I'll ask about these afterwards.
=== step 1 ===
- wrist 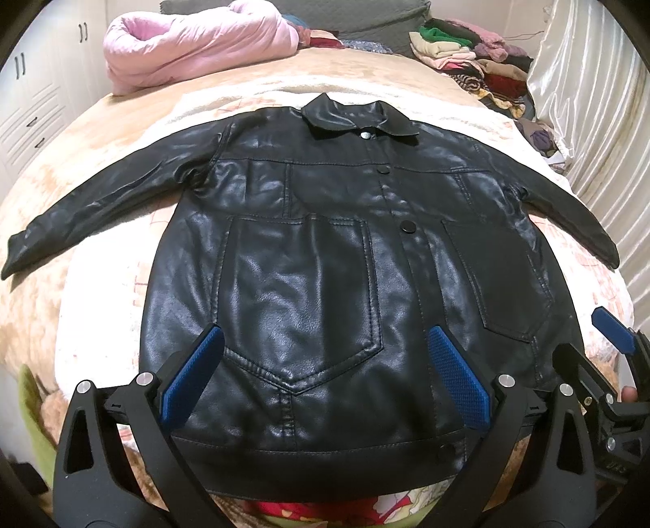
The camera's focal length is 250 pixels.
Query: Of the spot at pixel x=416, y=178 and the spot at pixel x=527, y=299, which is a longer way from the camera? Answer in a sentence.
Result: That's the spot at pixel x=416, y=178.
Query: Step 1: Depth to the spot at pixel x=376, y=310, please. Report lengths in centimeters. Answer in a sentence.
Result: It's about 18.5 centimeters away.
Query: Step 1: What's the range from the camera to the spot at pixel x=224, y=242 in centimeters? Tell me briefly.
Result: Looks like 20.3 centimeters.
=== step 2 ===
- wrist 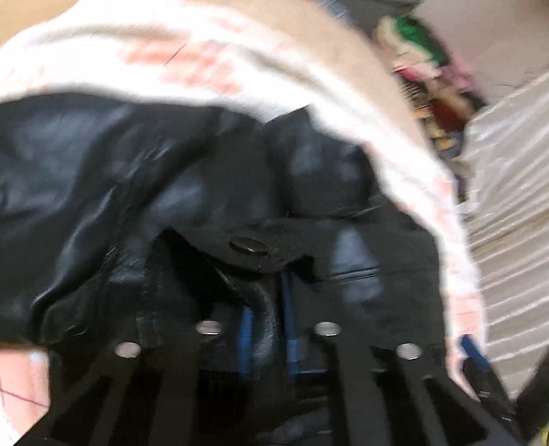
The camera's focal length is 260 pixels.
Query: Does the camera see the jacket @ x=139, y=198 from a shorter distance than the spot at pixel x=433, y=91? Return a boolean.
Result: True
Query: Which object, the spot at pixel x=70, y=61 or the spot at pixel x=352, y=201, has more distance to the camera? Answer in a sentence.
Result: The spot at pixel x=352, y=201 is farther.
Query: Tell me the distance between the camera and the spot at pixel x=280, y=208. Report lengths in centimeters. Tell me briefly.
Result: Estimated at 23.0 centimeters.
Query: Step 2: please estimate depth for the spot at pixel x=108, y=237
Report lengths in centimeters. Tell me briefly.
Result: 12.3 centimeters.
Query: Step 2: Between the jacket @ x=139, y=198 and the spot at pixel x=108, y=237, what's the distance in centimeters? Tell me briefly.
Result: Around 3.1 centimeters, point to point.
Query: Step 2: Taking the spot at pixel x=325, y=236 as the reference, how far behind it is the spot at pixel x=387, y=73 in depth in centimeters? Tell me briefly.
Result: 84.9 centimeters more distance.
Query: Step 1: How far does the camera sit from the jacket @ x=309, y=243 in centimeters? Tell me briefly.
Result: Close to 21.0 centimeters.
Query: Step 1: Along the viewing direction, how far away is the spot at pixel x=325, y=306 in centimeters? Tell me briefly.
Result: Close to 18.1 centimeters.
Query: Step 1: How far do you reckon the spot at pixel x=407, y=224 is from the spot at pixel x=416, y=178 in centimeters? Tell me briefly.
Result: Close to 10.8 centimeters.
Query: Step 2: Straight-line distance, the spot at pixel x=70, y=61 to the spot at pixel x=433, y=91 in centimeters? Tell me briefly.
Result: Around 181.6 centimeters.
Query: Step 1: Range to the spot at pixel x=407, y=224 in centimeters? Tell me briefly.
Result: Approximately 23.9 centimeters.
